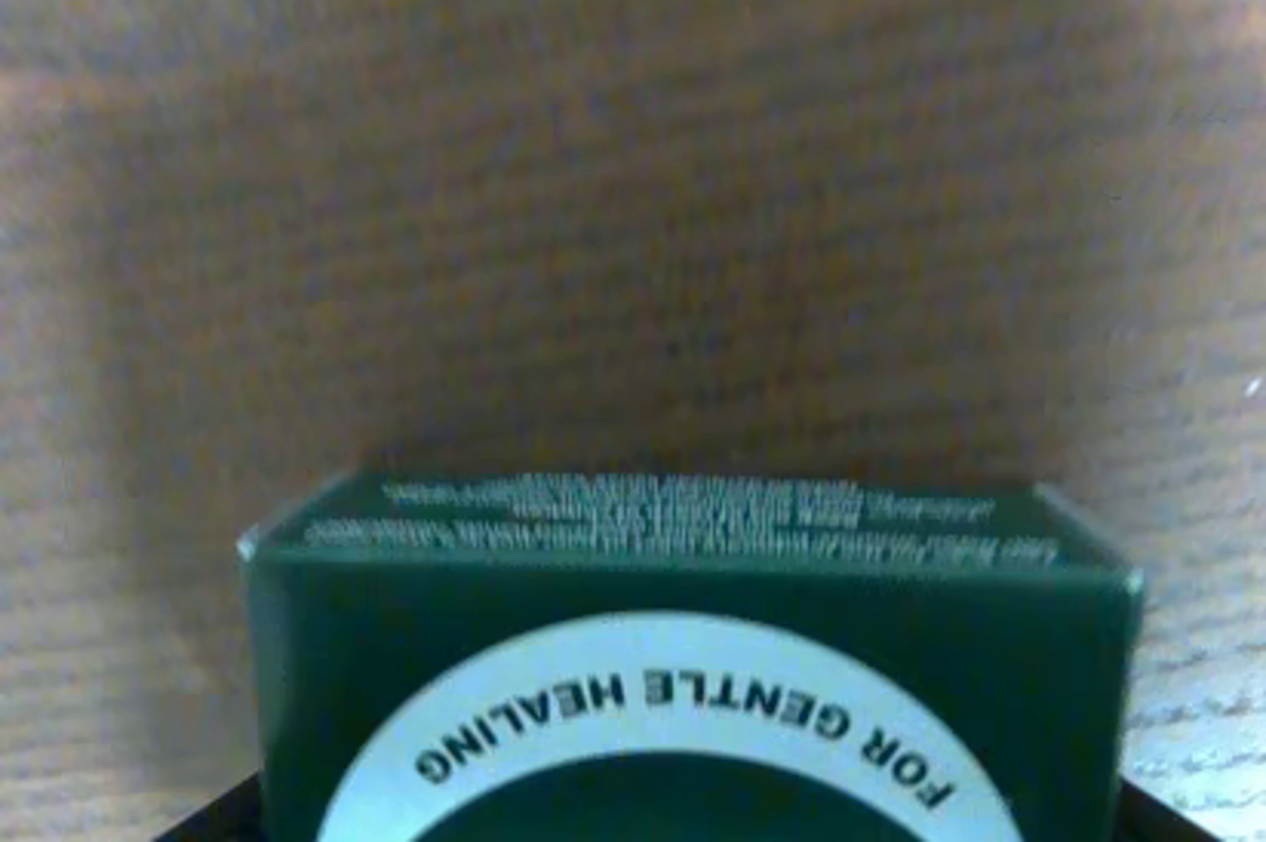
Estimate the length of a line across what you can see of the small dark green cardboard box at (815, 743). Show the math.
Physical size ≈ 5.8 cm
Edges: (265, 743), (1116, 743)
Size in the image = 1116 - 265 = 851 px
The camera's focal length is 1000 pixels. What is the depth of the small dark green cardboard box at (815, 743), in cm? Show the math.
Depth = focal length · physical size / size in the image = 1000 · 5.8 / 851 = 6.8 cm
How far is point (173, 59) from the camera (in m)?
0.085
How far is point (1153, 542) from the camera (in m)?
0.091
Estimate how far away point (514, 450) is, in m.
0.092
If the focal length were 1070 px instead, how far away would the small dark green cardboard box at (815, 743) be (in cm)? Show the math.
Depth = focal length · physical size / size in the image = 1070 · 5.8 / 851 = 7.3 cm
